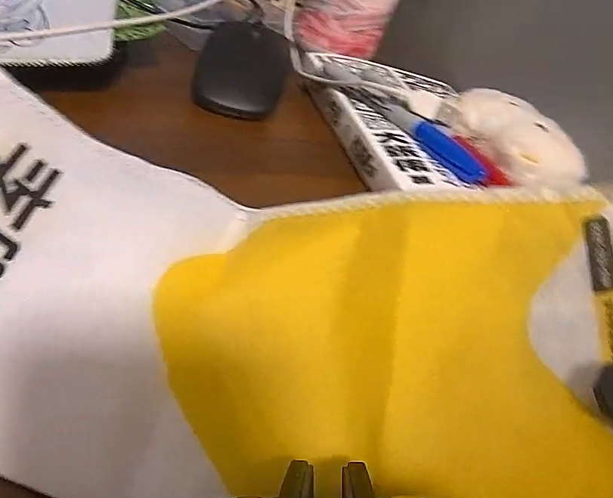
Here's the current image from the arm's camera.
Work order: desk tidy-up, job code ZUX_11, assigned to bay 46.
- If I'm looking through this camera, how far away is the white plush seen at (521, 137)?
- 11.9 inches
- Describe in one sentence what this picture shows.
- A yellow and white piece of fabric with dark lettering lies across a brown wooden desk, with a computer mouse, markers, a white cable and a fluffy soft toy behind it.
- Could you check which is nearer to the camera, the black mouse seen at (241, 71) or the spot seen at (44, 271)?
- the spot seen at (44, 271)
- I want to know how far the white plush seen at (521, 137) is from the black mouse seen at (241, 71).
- 6.7 inches
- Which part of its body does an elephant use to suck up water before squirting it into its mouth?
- An elephant uses its trunk.
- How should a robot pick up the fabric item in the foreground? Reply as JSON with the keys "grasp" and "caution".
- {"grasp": "pinch a free edge or a raised fold", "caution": "lift slowly so the cloth does not drag nearby items along"}
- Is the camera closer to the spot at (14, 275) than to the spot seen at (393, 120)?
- yes
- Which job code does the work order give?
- The job code is ZUX_11.
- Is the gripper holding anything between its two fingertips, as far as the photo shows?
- No, nothing is visibly gripped between the fingertips, which are in front of the yellow and white fabric.
